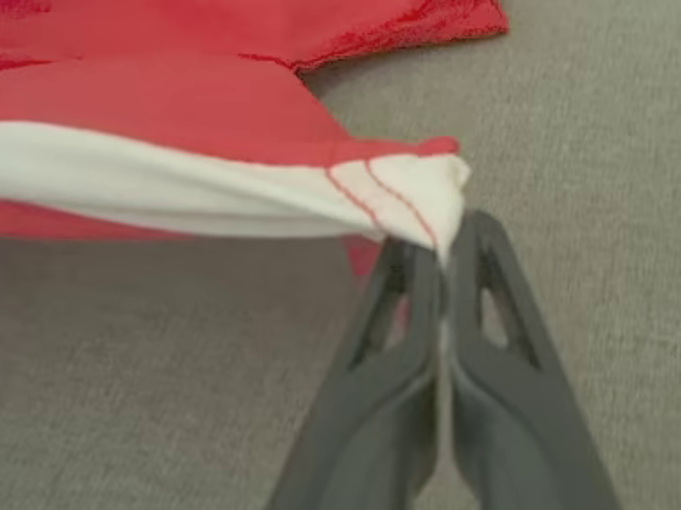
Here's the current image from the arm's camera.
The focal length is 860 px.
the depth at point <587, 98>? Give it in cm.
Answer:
Roughly 28.1 cm.
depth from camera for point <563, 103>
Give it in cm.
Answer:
Its depth is about 28.0 cm.
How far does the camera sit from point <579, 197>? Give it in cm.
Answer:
Around 24.9 cm.
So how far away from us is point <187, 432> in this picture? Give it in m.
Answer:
The depth is 0.229 m.
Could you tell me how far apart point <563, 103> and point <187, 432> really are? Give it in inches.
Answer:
Straight line: 6.2 in.
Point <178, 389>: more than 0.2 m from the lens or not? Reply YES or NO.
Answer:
YES
